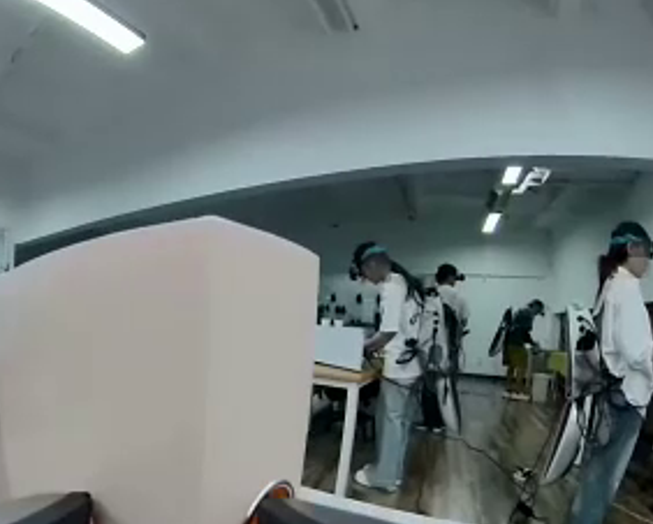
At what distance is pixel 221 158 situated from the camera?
3.056m

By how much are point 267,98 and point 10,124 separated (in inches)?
142.71

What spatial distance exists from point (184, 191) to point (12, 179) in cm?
367.1

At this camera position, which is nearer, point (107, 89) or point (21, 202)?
point (107, 89)

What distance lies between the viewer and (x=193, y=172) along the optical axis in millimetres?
3134

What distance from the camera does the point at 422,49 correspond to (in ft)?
8.689

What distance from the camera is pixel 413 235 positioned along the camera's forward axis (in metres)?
6.655

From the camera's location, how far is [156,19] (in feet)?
8.585

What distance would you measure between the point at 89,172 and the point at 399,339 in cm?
396.0

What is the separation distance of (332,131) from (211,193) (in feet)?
3.758

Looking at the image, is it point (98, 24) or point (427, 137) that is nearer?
point (98, 24)

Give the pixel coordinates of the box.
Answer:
(121, 411)

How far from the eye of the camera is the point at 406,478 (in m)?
2.300

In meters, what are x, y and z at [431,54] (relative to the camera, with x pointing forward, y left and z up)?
(2.622, -0.850, 1.495)

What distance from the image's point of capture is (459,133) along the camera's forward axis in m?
2.503

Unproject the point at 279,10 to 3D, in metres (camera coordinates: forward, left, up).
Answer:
(2.797, 0.230, 2.127)

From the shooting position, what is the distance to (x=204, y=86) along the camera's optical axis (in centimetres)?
320.0

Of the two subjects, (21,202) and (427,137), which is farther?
(21,202)
